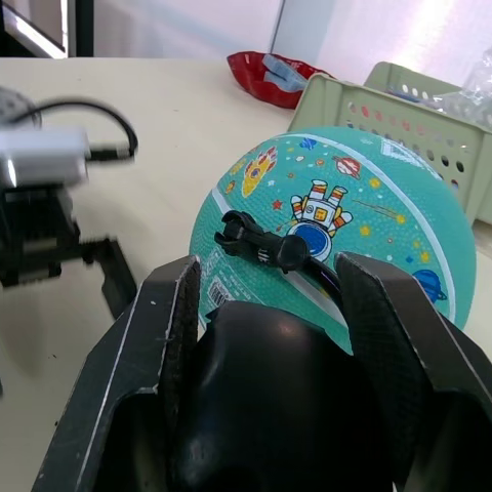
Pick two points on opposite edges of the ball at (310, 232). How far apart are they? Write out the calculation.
True span ~ 15.1 cm
Edges: (199, 214), (475, 261)
Span in pixels = sqrt((475 - 199)**2 + (261 - 214)**2) = 280 px
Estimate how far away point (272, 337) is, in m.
0.08
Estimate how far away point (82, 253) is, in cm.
24.4
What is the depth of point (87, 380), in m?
0.06
